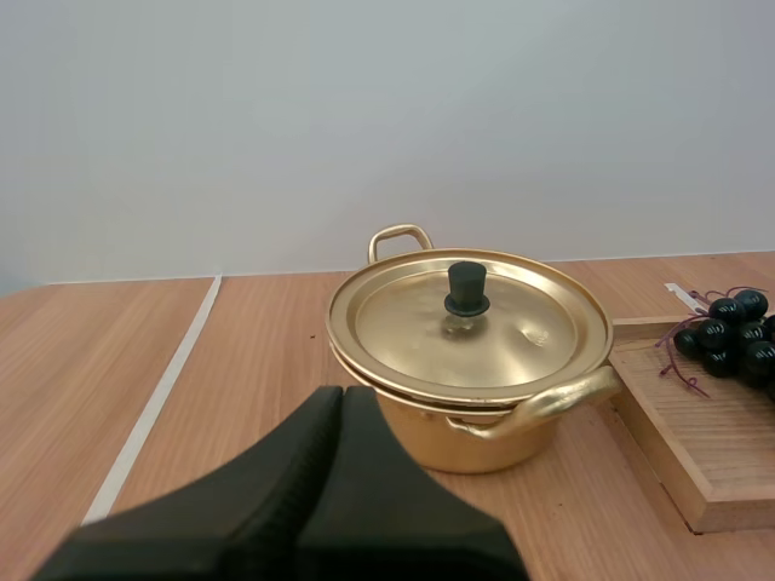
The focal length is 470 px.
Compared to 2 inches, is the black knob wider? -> no
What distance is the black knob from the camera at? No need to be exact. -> 11 inches
